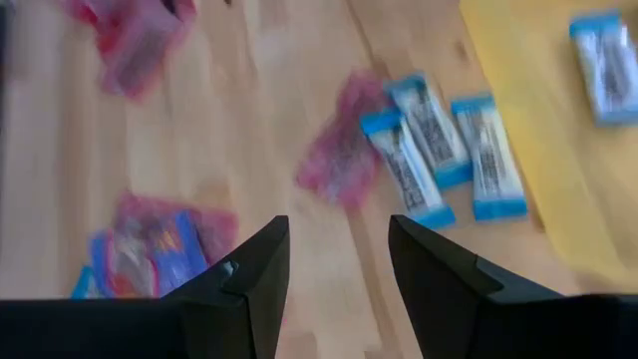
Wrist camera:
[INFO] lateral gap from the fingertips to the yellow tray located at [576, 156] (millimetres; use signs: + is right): 173
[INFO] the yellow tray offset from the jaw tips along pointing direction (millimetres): 123
